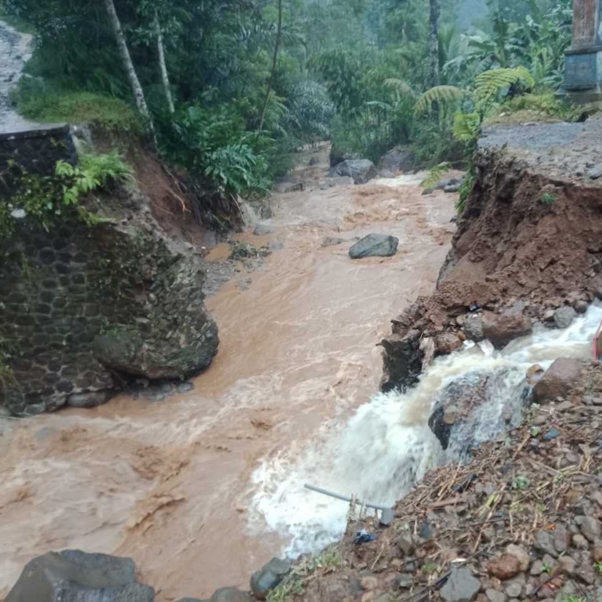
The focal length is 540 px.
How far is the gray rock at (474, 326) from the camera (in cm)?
562.5
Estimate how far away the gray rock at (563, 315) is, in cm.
531.6
